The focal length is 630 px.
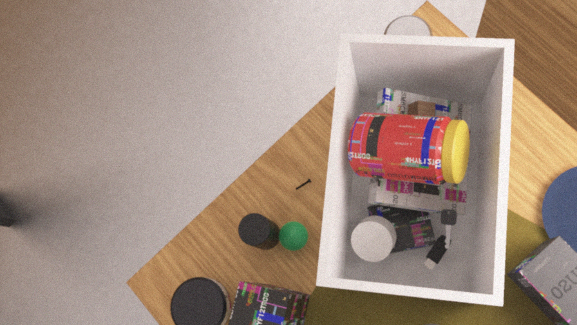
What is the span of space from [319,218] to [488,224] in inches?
10.69

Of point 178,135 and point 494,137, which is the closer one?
point 494,137

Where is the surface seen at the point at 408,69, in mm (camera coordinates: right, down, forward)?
(158, -121, 828)

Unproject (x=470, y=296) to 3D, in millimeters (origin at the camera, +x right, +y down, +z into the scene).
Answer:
(194, 143, 674)

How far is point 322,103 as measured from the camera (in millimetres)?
978

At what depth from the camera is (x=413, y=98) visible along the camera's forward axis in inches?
32.89

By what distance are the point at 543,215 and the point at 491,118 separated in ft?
0.587

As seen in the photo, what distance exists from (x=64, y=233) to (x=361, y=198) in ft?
4.390

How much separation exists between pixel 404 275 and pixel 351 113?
245 millimetres

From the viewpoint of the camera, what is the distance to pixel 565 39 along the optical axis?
45.17 inches

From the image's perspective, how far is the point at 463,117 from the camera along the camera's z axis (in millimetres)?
853

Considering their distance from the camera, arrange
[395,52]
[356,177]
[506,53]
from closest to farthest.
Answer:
1. [506,53]
2. [395,52]
3. [356,177]

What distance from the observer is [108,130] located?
2.031m

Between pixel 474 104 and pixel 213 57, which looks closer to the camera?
pixel 474 104

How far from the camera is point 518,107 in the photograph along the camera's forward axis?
0.925m

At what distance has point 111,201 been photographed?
197.9cm

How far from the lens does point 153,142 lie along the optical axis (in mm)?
1995
